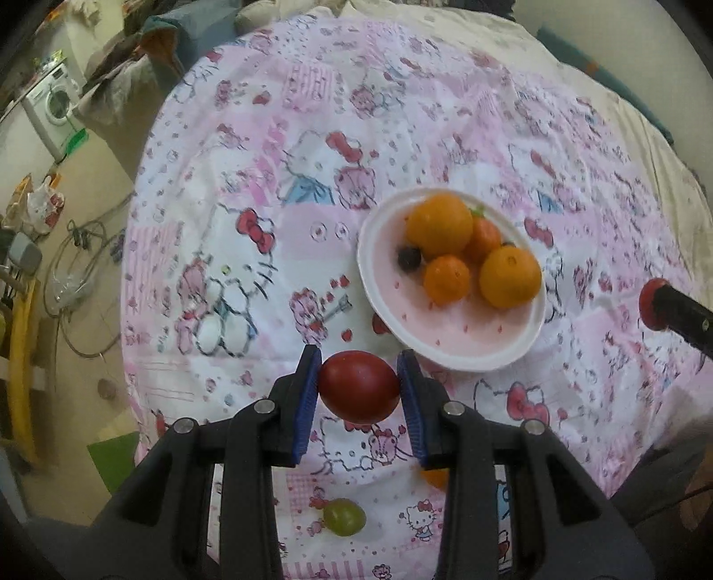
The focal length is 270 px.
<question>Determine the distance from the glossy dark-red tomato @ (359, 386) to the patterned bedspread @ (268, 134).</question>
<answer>The actual distance between the glossy dark-red tomato @ (359, 386) and the patterned bedspread @ (268, 134) is close to 32.0 centimeters.</answer>
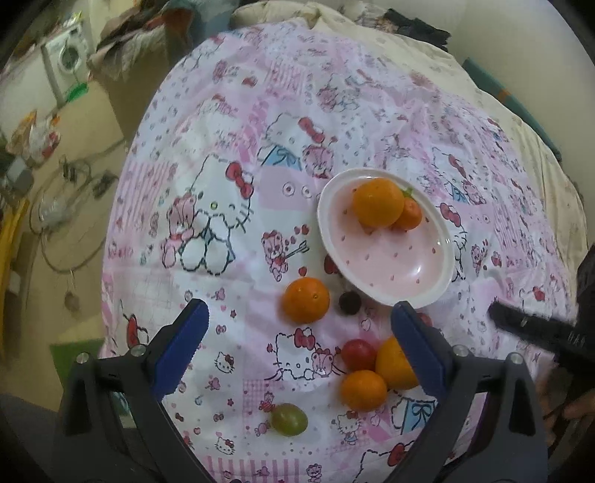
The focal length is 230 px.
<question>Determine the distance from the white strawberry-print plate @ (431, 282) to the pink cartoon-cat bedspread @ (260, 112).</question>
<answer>The actual distance between the white strawberry-print plate @ (431, 282) and the pink cartoon-cat bedspread @ (260, 112) is close to 34.9 centimeters.</answer>
